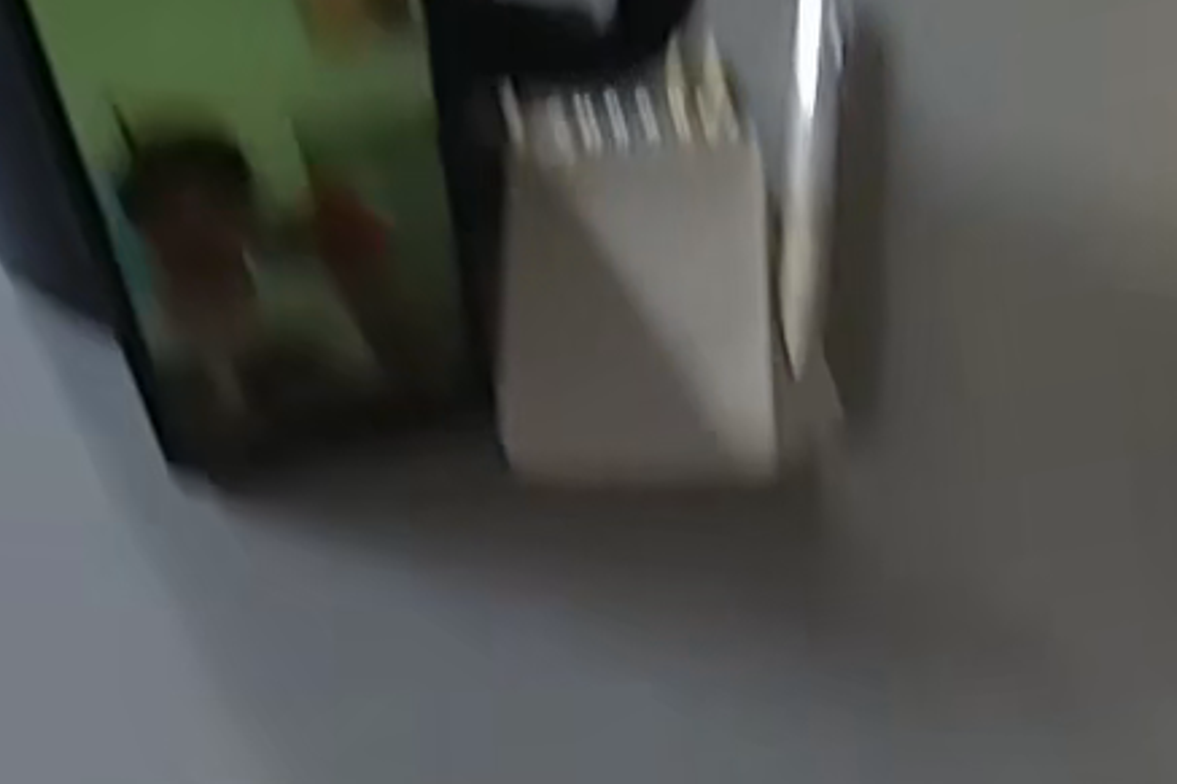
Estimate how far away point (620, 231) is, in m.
0.397
